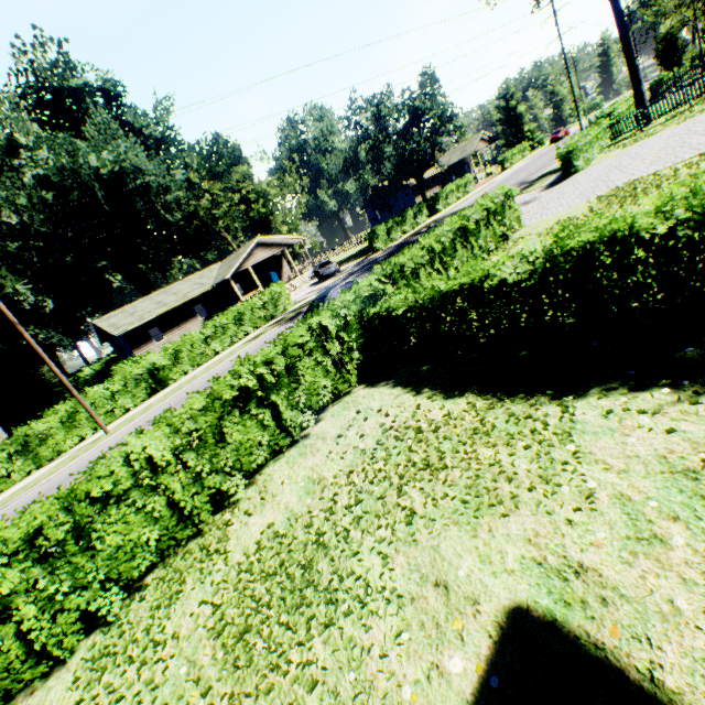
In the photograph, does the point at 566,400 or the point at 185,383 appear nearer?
the point at 566,400

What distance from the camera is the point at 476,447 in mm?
5094

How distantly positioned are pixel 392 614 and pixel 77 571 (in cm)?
479

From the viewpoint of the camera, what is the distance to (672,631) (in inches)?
95.3

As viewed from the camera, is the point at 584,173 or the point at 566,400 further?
the point at 584,173

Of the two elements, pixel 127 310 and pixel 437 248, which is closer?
pixel 437 248

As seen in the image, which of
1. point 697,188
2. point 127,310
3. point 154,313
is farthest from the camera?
point 127,310

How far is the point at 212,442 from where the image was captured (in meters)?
6.59

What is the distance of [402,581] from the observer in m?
3.84

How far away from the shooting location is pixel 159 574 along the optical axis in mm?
5934

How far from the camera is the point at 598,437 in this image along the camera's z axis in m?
4.14

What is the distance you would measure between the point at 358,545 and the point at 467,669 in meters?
1.85

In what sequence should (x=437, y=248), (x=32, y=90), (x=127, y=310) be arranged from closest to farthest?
1. (x=437, y=248)
2. (x=127, y=310)
3. (x=32, y=90)

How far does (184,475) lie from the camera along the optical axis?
628cm

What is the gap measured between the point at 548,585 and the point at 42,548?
21.3 ft

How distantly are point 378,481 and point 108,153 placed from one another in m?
51.9

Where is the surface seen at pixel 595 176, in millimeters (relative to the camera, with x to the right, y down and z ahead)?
(11703, -8466, 16984)

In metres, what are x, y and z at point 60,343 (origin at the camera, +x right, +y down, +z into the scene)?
(-33.16, -1.06, 39.97)

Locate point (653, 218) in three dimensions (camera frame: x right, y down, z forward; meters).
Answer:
(4.24, -1.88, 4.96)

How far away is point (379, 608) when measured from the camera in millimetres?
3691

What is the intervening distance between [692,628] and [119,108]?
223 feet

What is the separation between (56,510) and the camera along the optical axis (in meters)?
5.01

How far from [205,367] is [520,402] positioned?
64.7 feet
